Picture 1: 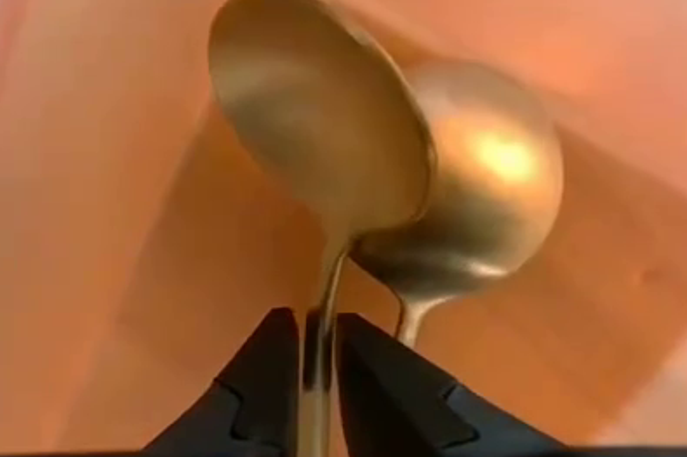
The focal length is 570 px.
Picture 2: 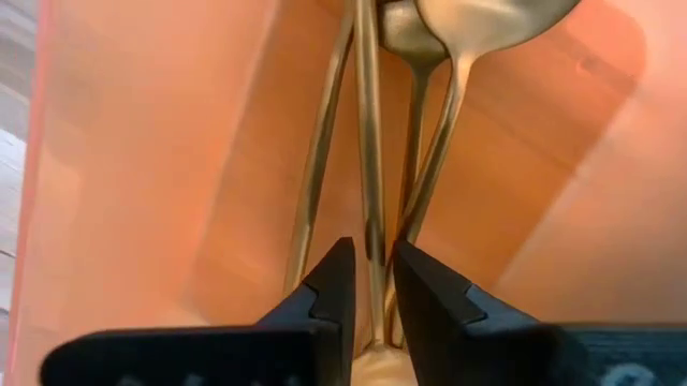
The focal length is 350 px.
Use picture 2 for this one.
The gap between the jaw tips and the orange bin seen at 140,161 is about 9 cm.
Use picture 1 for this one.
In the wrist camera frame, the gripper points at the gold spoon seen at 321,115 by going up.
